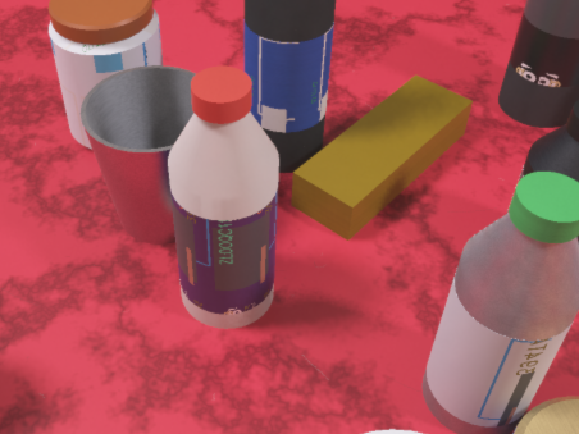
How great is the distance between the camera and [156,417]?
418 millimetres

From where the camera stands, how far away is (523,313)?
1.112ft

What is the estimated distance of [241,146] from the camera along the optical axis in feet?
1.220

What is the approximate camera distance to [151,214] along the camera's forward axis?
18.76 inches

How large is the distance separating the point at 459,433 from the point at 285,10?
265mm

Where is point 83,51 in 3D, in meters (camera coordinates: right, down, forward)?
(-0.140, -0.113, 0.494)

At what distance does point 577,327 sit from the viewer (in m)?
0.475

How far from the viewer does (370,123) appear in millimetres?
551

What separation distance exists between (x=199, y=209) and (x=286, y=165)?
17.6cm

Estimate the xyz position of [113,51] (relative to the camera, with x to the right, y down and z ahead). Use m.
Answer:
(-0.120, -0.113, 0.496)

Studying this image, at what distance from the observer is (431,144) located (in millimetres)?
548

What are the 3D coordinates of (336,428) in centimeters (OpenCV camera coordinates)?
(2.5, 11.6, 42.0)

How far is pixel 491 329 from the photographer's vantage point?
353mm

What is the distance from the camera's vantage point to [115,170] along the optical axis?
0.447m
